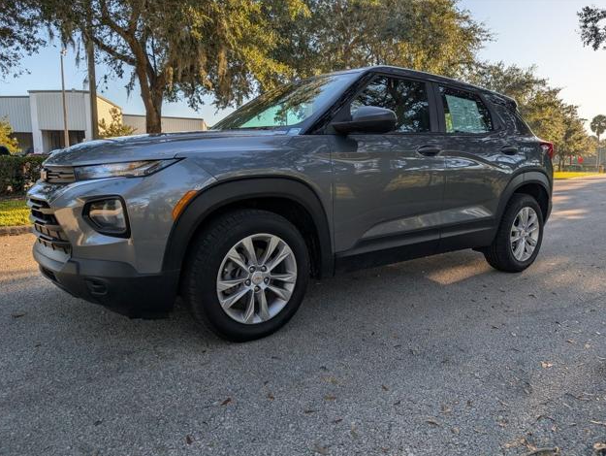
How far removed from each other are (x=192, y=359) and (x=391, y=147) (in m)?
2.11

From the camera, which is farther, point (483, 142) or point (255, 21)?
point (255, 21)

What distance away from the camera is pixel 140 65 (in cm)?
1274

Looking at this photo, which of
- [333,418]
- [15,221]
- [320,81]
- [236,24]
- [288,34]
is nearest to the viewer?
[333,418]

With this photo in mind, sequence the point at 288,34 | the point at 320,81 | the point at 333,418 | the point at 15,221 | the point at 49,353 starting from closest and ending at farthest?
the point at 333,418 → the point at 49,353 → the point at 320,81 → the point at 15,221 → the point at 288,34

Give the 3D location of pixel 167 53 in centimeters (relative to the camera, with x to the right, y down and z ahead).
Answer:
(-340, -435, 1161)

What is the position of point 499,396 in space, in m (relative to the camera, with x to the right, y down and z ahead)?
(1.06, 0.91, 2.50)

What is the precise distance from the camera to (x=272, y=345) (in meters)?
3.11

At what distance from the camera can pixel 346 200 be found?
3350mm

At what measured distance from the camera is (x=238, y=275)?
3.03 meters

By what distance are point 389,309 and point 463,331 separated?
2.12 feet

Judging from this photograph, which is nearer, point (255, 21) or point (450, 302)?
point (450, 302)

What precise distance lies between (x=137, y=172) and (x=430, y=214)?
2.42 meters

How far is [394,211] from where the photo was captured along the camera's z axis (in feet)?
12.0

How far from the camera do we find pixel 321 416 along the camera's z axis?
7.58 ft

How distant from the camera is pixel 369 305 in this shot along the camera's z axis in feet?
13.0

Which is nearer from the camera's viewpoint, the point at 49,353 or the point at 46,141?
the point at 49,353

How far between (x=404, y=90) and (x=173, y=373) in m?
2.87

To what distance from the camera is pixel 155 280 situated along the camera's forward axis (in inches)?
107

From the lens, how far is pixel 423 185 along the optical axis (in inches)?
150

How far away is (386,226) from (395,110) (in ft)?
3.25

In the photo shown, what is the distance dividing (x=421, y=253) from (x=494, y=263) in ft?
4.60

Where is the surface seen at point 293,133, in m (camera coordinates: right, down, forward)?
(-0.07, -0.65, 3.20)
